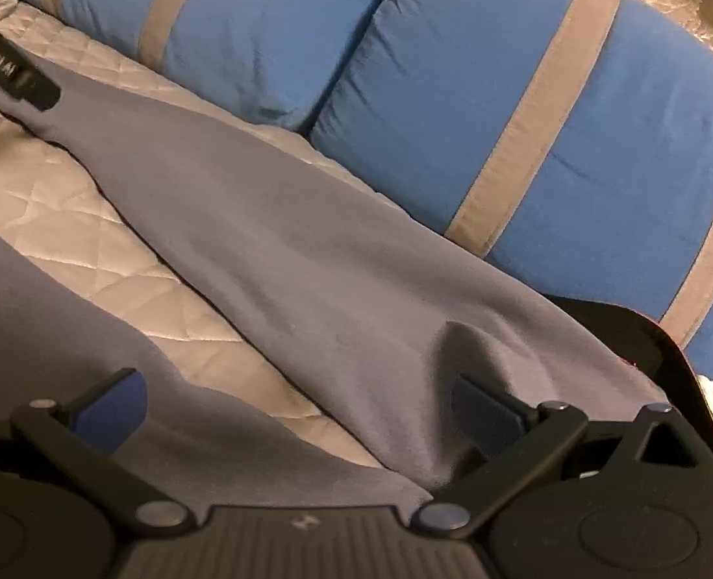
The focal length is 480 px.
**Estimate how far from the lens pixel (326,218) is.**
33.4 cm

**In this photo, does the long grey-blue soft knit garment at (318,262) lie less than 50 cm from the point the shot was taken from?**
Yes

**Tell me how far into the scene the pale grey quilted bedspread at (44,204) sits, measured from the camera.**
22.4 cm

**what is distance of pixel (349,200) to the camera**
34.9 cm

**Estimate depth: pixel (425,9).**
39.4 cm

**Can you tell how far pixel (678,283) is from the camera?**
37.3 cm

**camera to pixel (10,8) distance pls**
42.8 cm

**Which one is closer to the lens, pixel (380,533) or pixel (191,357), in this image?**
Pixel (380,533)

